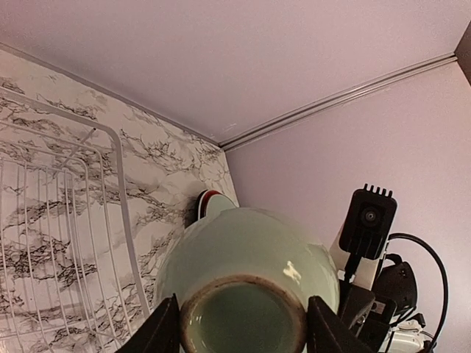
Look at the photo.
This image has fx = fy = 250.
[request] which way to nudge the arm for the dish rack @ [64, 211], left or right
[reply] left
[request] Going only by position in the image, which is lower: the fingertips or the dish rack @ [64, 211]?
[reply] the fingertips
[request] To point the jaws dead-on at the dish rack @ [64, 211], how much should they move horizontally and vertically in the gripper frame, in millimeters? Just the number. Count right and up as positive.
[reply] [-237, -64]
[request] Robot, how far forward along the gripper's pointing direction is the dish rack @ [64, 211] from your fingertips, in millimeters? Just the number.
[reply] 170
